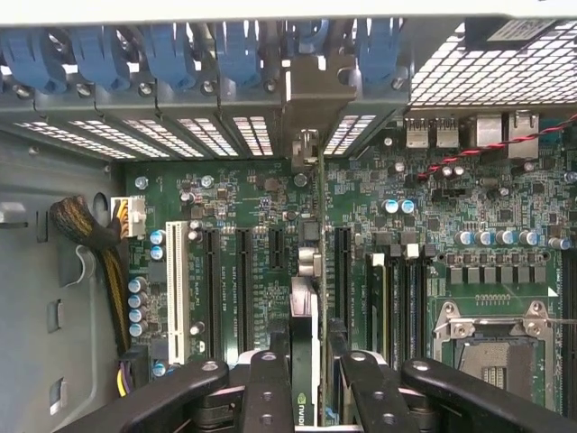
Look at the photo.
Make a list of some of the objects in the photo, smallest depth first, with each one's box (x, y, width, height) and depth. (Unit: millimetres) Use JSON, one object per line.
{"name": "blue plastic clip", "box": [141, 23, 56, 68], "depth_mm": 98}
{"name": "blue plastic clip", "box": [70, 26, 61, 66], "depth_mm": 99}
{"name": "blue plastic clip", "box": [0, 29, 67, 66], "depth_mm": 99}
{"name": "blue plastic clip", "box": [355, 19, 44, 65], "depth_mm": 100}
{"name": "blue plastic clip", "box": [215, 22, 46, 65], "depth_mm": 101}
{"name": "blue plastic clip", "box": [289, 20, 40, 36], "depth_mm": 104}
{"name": "white PCI slot", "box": [166, 221, 24, 143], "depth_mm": 211}
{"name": "blue silver capacitor", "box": [128, 276, 20, 17], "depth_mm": 214}
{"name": "blue silver capacitor", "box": [151, 245, 13, 16], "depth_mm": 214}
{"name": "blue silver capacitor", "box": [150, 230, 16, 15], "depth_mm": 214}
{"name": "blue silver capacitor", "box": [381, 199, 18, 15], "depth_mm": 214}
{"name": "blue silver capacitor", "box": [129, 321, 19, 16], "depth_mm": 214}
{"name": "black RAM slot", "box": [269, 228, 16, 42], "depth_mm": 215}
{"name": "blue silver capacitor", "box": [400, 199, 15, 15], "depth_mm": 215}
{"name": "black RAM slot", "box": [562, 250, 15, 169], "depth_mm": 216}
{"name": "black PCIe slot", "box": [235, 228, 19, 124], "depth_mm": 216}
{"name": "blue silver capacitor", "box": [151, 361, 16, 16], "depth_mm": 216}
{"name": "black PCIe slot", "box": [203, 229, 21, 130], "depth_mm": 218}
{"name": "black PCIe slot", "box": [334, 227, 18, 105], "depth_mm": 218}
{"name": "green motherboard", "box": [125, 134, 452, 277], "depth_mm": 219}

